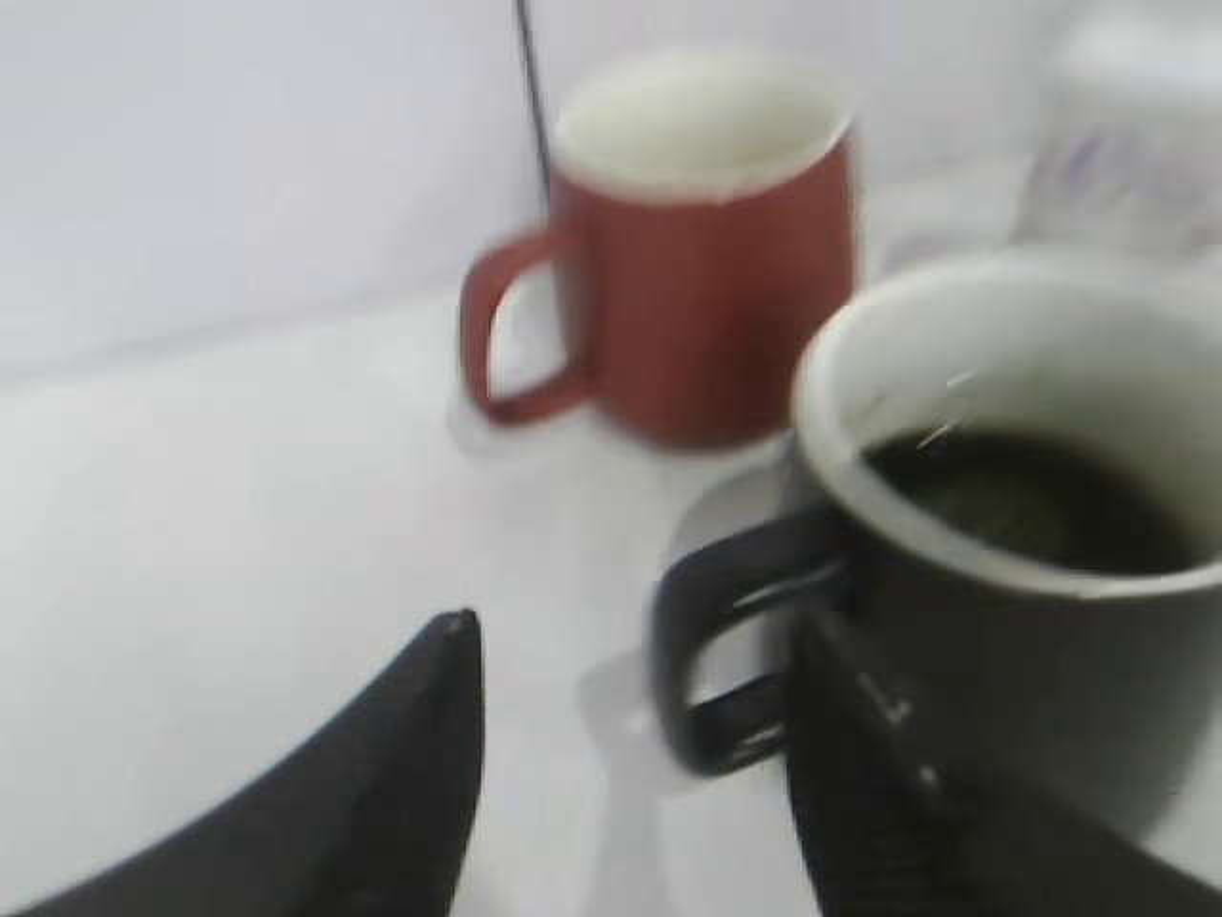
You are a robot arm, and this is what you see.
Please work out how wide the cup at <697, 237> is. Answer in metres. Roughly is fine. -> around 0.09 metres
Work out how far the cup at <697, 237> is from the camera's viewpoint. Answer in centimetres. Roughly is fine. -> around 23 centimetres
